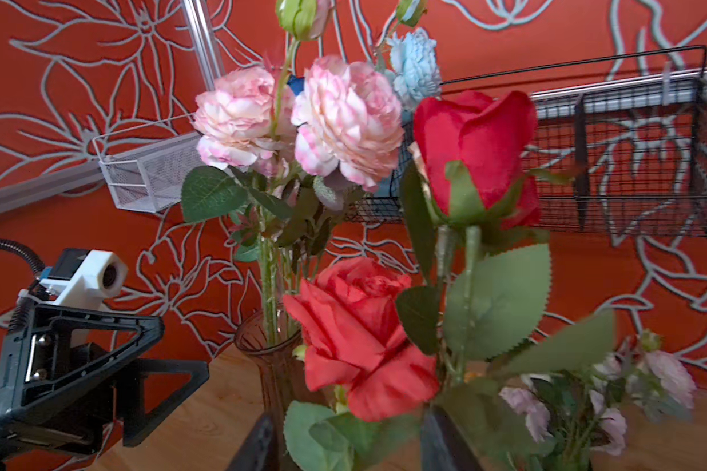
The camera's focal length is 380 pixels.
Flicking between left and right images of a stereo camera here, which would appear to jump more: the brown vase or the red rose seen at (473, 130)?
Answer:
the red rose
Which direction should the brown vase be nudged, left or right, to bring it sideways toward the red rose seen at (473, 130) in the picture?
Answer:
right
If the brown vase were spun around to face directly toward the red rose seen at (473, 130), which side of the picture would it be facing, left or right?
Answer:
right
Is `depth(the red rose seen at (473, 130)) - depth(the brown vase)` negative or positive?
Answer:
negative
